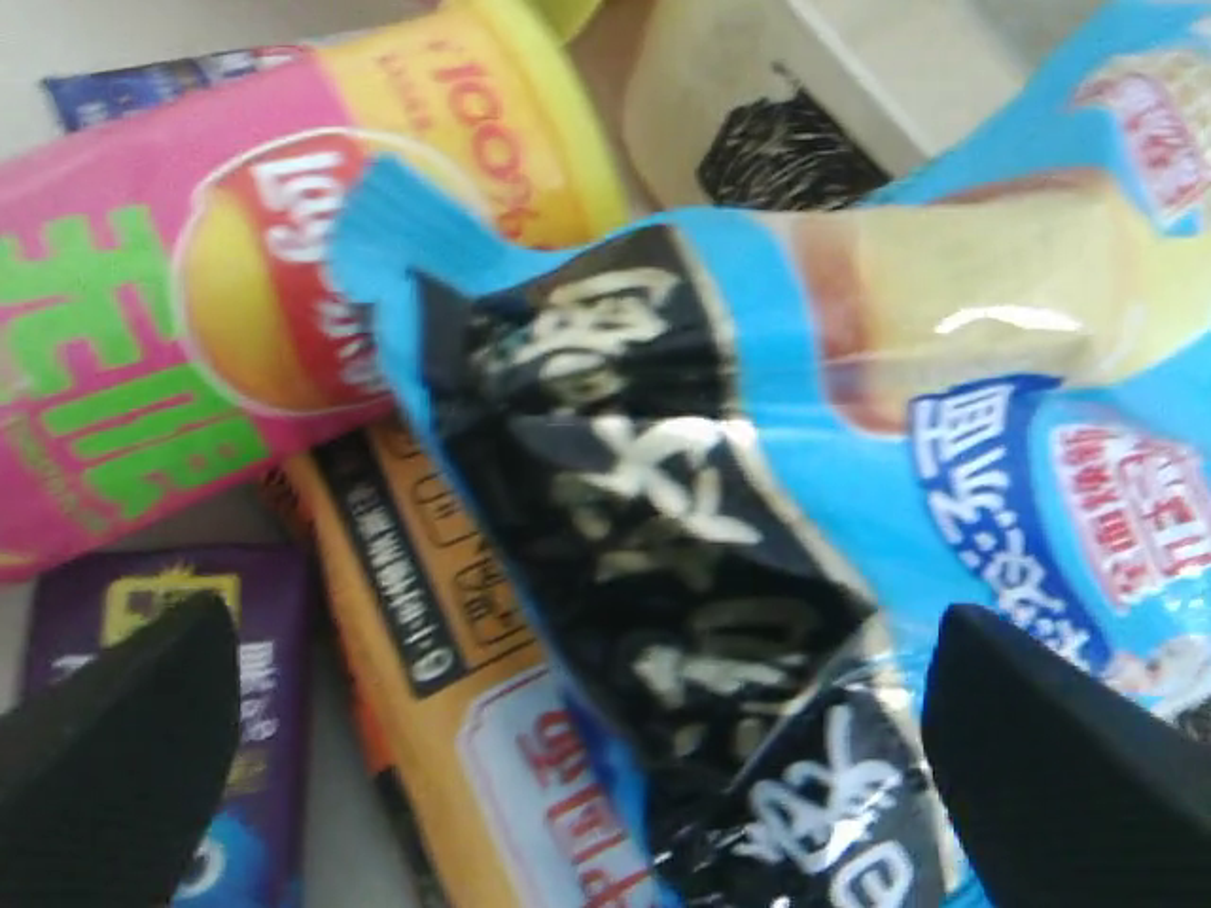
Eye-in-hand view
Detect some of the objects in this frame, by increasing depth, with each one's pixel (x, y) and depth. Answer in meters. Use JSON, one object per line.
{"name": "blue plastic snack bag", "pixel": [738, 473], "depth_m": 0.123}
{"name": "pink yellow bottle", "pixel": [173, 328], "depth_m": 0.146}
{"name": "purple blue package", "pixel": [248, 857], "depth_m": 0.167}
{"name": "orange black snack package", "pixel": [470, 740], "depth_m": 0.174}
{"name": "purple blue package", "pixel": [84, 101], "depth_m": 0.205}

